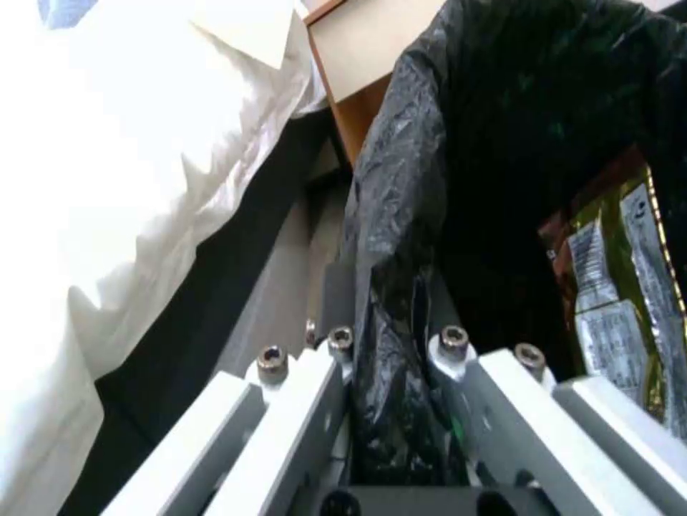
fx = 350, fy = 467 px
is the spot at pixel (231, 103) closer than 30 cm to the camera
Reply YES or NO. NO
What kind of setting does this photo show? An indoor room, beside white bedding
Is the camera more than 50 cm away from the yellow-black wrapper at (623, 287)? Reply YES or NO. NO
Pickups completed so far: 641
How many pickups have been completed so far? So far, 641 pickups have been completed.
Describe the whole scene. A gripper with white and gray jaws is at the edge of an open black plastic bag. Inside the bag is a shiny gold and reddish-brown wrapper with printed labels. White fabric that looks like bedding fills the left side, with a piece of wooden furniture behind.
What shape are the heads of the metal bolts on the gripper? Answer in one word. Round
